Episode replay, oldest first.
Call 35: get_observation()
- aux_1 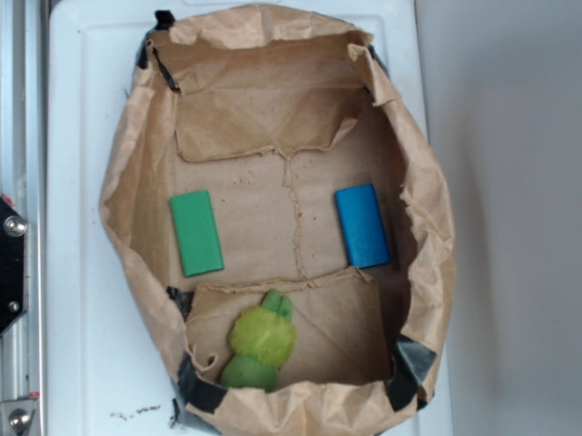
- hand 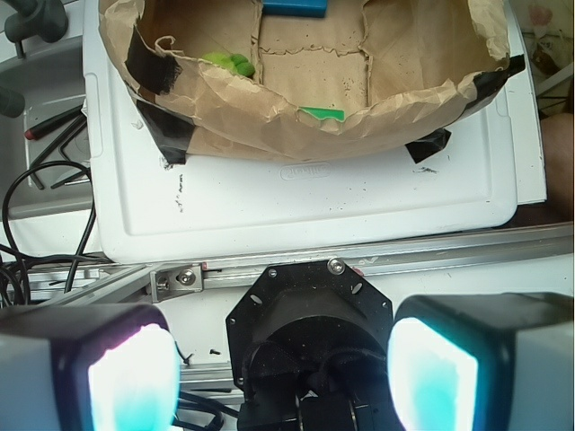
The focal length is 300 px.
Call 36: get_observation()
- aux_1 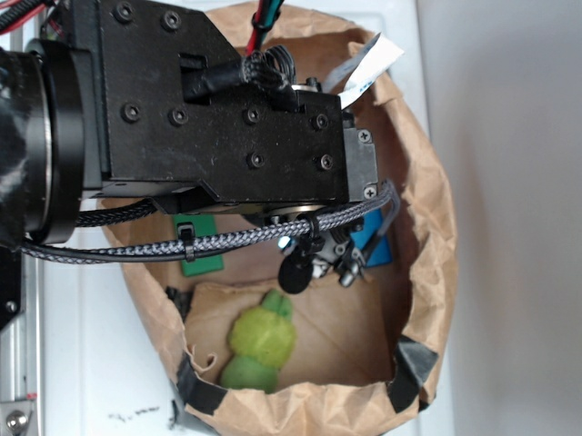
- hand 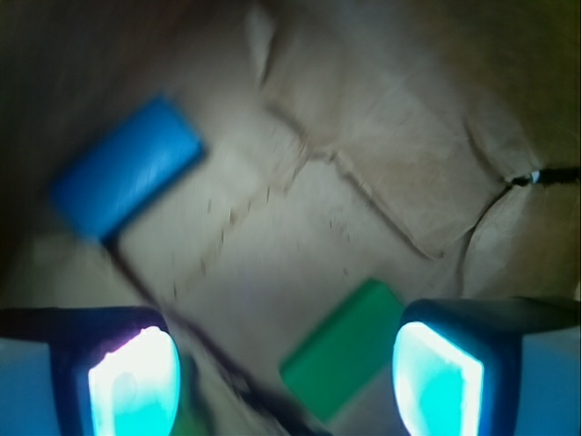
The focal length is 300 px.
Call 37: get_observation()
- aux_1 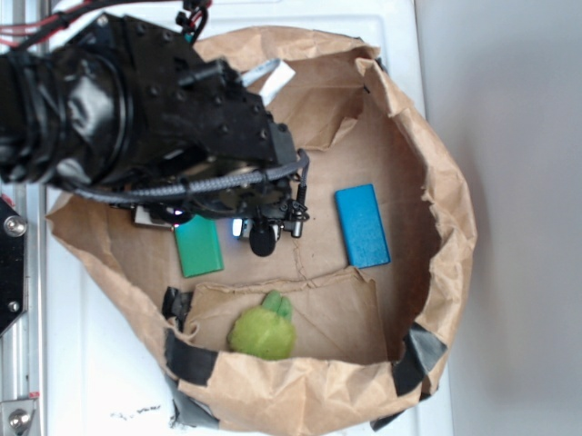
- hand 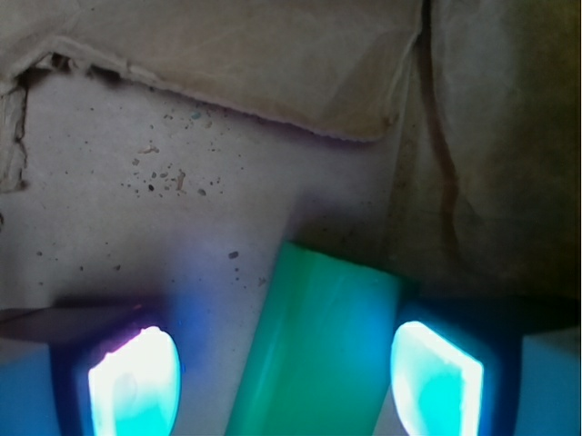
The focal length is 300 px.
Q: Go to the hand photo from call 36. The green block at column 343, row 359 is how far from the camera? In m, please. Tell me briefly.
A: Roughly 0.134 m.
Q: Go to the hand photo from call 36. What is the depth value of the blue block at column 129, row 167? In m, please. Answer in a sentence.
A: That's 0.128 m.
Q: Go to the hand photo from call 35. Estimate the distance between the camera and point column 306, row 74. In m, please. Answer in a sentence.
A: I'd estimate 0.292 m.
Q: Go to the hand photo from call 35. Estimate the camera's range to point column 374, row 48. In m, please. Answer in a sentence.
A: It's 0.285 m away.
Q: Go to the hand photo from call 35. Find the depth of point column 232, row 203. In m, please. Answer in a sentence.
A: That's 0.298 m.
